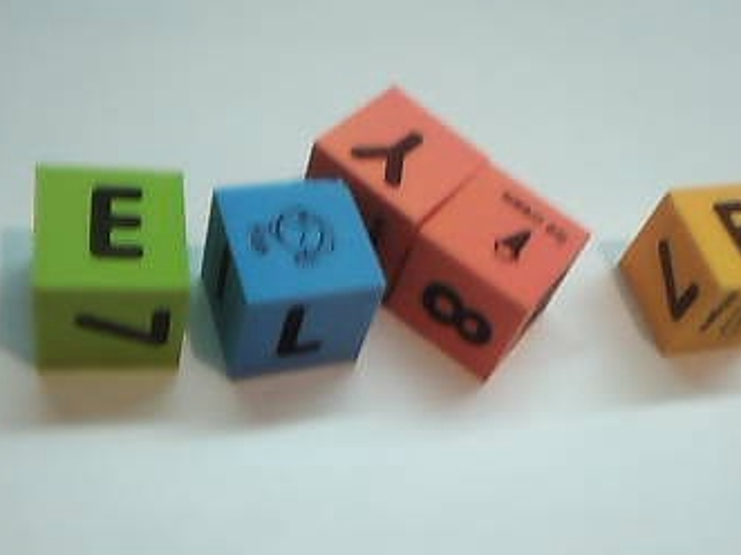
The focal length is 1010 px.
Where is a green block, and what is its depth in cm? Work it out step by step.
Location: (113, 262)
Edge pixels: (110, 171), (110, 365)
Size in pixels = 365 - 171 = 194 px
Real size ≈ 6.8 cm
Distance = focal length * real size / size in pixels = 1010 * 6.8 / 194 = 35.4 cm
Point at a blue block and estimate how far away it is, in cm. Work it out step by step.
Location: (292, 276)
Edge pixels: (279, 185), (305, 366)
Size in pixels = sqrt((305 - 279)^2 + (366 - 185)^2) = 183 px
Real size ≈ 6.8 cm
Distance = focal length * real size / size in pixels = 1010 * 6.8 / 183 = 37.5 cm
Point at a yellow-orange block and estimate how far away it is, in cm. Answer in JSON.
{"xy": [719, 265], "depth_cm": 39.9}
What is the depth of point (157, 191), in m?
0.353
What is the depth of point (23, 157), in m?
0.413
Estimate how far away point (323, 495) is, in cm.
35.7
